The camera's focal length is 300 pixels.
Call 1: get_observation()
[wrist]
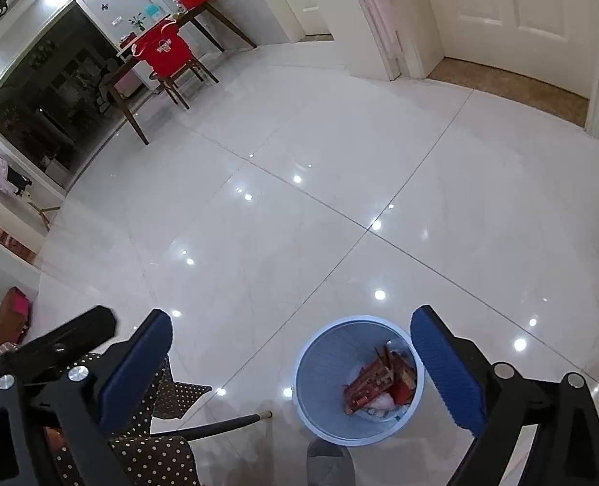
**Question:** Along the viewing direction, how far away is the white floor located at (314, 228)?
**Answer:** The depth is 1.02 metres.

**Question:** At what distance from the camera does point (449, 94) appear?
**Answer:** I'd say 1.05 metres.

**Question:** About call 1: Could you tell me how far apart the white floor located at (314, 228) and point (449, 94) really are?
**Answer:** The distance is about 0.83 metres.

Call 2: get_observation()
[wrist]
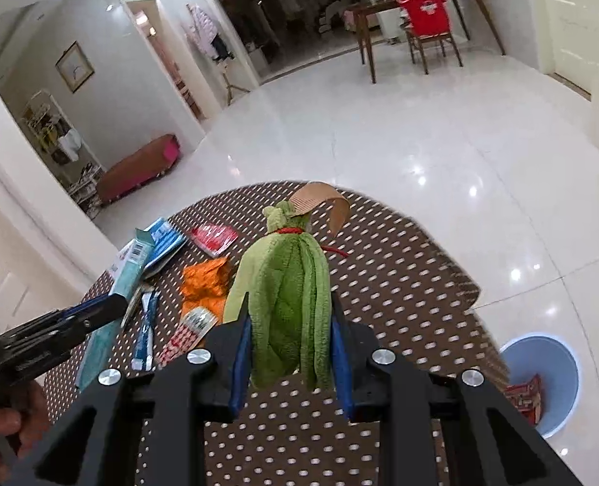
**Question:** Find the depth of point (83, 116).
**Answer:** Looks like 2.55 metres.

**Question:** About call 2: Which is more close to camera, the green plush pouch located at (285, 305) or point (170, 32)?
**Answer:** Pretty sure it's the green plush pouch located at (285, 305).

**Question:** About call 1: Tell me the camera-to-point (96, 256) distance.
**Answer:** Approximately 1.77 metres.

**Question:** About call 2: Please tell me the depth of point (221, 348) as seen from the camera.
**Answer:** Its depth is about 0.09 metres.

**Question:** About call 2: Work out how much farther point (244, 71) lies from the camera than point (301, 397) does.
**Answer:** by 3.55 metres

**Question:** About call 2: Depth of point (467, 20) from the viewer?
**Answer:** Looks like 2.18 metres.

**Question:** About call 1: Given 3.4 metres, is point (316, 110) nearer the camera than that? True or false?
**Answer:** True

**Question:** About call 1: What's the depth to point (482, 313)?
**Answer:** 0.64 metres.

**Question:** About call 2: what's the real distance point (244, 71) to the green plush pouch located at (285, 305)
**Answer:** Straight line: 4.46 metres.

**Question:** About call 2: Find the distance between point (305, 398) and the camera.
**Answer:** About 0.19 metres from the camera.

